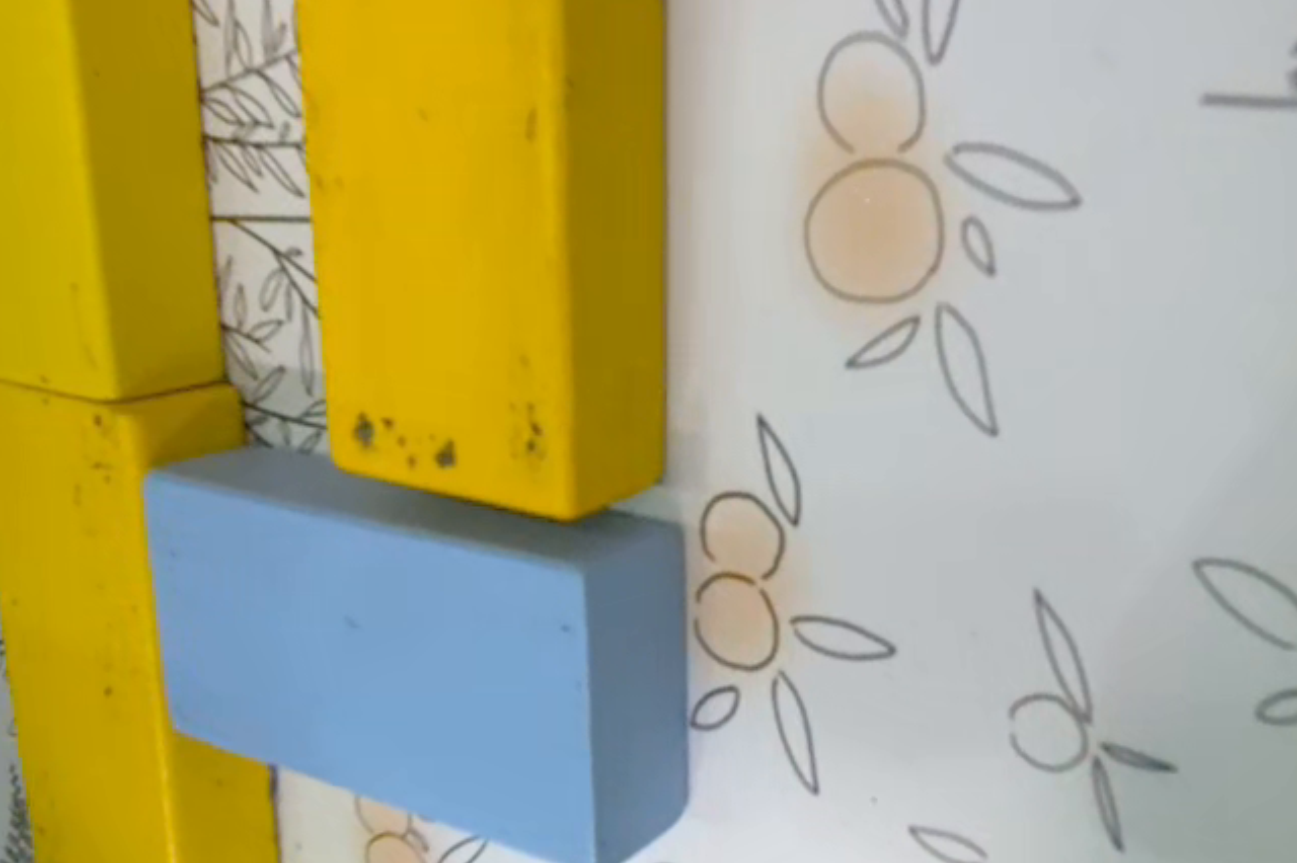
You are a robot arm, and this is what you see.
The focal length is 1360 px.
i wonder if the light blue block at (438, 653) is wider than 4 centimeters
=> no
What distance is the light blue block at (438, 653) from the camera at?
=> 12.9 centimeters
